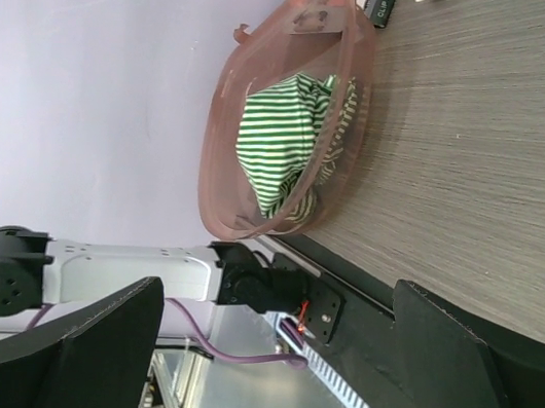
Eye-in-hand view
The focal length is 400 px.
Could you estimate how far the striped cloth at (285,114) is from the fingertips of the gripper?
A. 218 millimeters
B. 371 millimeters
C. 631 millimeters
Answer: B
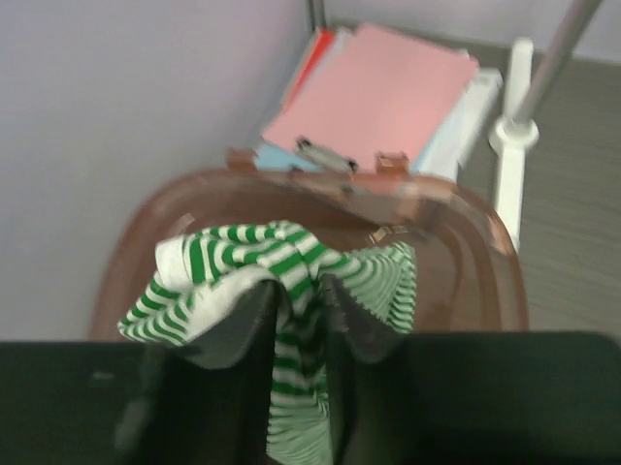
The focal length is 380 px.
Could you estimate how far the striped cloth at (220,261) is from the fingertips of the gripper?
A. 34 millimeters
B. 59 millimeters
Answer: A
